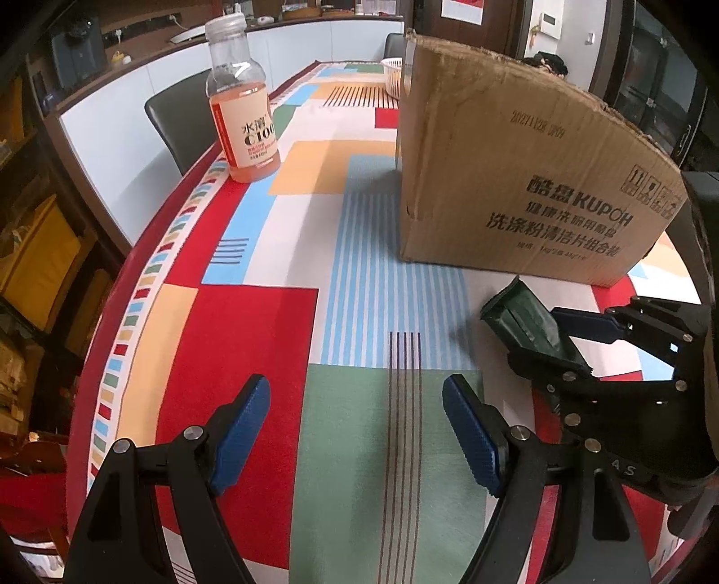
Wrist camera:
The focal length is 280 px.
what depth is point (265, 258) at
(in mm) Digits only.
213

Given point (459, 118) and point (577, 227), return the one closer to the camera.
point (459, 118)

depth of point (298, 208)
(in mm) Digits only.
244

